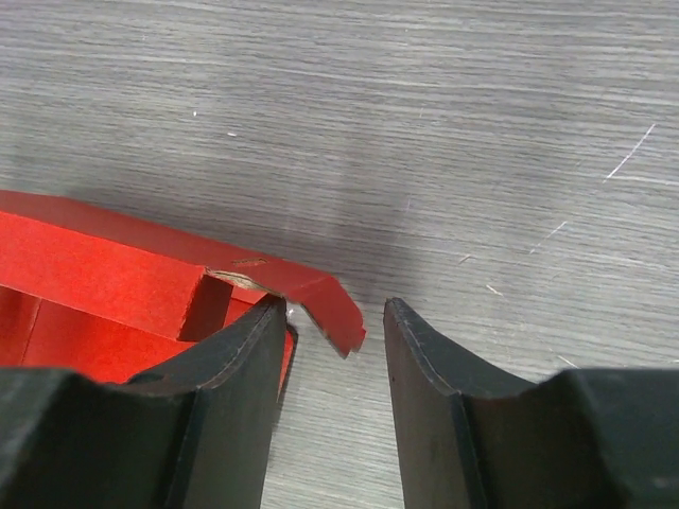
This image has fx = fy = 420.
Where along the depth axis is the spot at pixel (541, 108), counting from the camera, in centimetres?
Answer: Approx. 17.7 centimetres.
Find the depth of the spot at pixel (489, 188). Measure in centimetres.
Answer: Approx. 18.3 centimetres.
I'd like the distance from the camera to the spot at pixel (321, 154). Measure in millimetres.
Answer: Approx. 194 millimetres.
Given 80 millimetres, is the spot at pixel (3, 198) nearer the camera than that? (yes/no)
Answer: No.
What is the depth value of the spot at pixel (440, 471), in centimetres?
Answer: Approx. 6.9 centimetres.
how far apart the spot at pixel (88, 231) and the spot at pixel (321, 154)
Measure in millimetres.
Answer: Approx. 102 millimetres.
